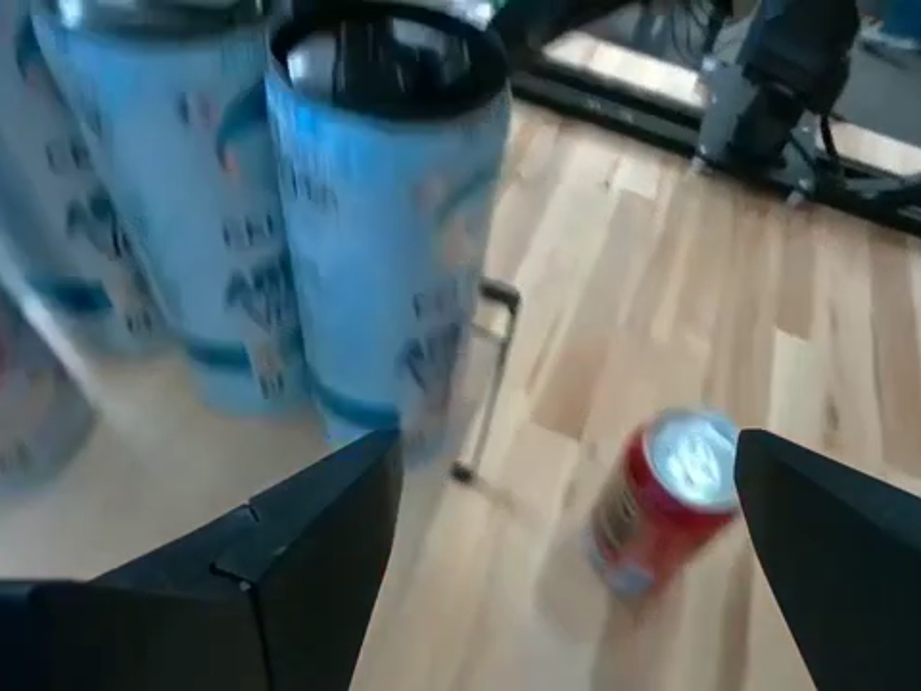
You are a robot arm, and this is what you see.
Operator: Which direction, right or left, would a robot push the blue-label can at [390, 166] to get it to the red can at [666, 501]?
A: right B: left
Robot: A: right
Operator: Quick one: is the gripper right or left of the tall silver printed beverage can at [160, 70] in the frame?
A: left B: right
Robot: B: right
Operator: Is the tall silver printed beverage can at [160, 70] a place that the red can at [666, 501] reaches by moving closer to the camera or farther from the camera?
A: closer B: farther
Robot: A: closer
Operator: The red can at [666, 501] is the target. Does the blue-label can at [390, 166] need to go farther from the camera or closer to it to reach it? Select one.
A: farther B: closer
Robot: A: farther
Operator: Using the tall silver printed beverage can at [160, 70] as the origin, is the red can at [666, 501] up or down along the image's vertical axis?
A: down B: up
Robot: A: down
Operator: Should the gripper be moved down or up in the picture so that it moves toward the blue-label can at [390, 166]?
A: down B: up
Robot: B: up
